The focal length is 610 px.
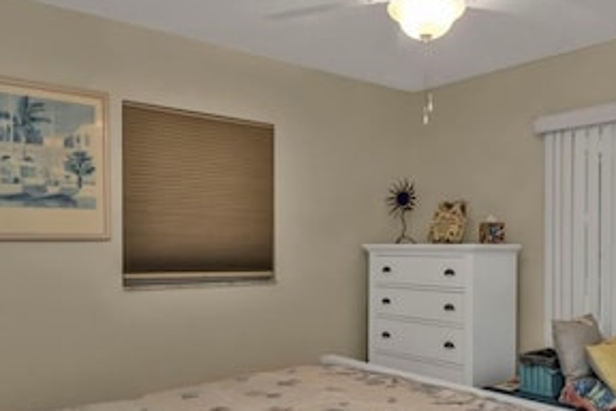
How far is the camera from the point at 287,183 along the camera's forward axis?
3.79m

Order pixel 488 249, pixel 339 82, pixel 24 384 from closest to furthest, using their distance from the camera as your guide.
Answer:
1. pixel 24 384
2. pixel 488 249
3. pixel 339 82

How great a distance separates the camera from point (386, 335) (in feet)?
12.5

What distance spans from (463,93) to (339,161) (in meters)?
0.97

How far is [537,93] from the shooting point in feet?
11.9

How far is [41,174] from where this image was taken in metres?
3.00

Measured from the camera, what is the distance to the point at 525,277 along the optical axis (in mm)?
3634

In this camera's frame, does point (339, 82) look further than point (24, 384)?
Yes

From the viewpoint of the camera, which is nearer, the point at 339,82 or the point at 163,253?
the point at 163,253

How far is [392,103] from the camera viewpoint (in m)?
4.31

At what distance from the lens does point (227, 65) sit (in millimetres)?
3601

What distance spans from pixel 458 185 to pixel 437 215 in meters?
0.25

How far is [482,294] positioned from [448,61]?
144 centimetres

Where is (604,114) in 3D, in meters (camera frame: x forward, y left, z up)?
(3.19, -1.60, 0.48)

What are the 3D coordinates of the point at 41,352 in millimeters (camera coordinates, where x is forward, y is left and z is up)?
(2942, 1233, -700)

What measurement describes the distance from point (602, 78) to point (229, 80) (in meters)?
2.07

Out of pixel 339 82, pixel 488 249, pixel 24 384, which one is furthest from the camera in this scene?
pixel 339 82

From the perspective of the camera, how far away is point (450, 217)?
398cm

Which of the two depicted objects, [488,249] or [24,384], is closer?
[24,384]

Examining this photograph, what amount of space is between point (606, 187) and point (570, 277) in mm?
545

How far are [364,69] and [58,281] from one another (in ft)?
7.14

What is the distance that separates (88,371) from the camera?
3.04 meters

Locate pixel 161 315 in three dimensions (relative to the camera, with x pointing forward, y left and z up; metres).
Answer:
(3.28, 0.76, -0.60)
